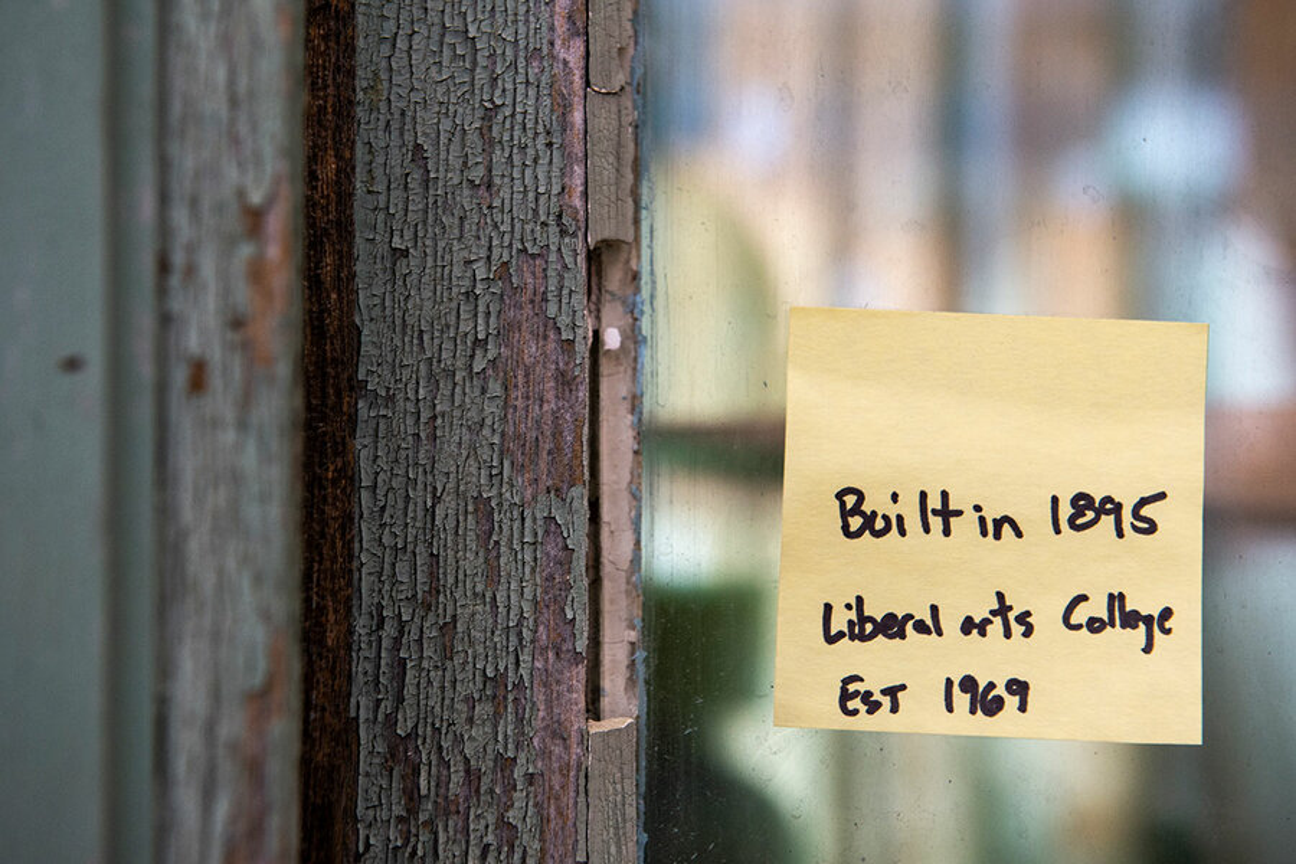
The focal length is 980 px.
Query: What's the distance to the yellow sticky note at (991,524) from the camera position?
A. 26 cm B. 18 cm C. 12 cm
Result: B
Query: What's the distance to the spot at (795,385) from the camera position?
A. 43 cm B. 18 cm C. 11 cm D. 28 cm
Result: B
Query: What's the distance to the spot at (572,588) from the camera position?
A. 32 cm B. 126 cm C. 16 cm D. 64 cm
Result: C
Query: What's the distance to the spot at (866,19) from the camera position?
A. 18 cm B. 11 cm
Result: A
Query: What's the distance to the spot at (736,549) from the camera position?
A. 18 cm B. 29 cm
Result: A
